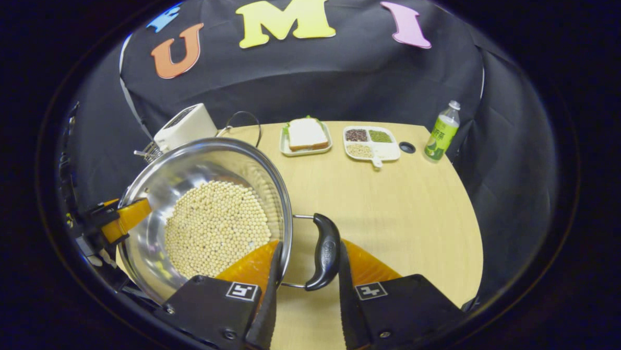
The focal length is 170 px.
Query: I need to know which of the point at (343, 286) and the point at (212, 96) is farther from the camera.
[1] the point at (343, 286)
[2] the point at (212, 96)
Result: 2
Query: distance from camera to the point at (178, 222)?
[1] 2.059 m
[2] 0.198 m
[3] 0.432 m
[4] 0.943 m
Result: 2
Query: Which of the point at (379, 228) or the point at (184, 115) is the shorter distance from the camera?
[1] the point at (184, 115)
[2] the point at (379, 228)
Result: 2
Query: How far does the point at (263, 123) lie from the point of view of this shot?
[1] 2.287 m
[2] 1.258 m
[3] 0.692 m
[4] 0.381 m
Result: 3
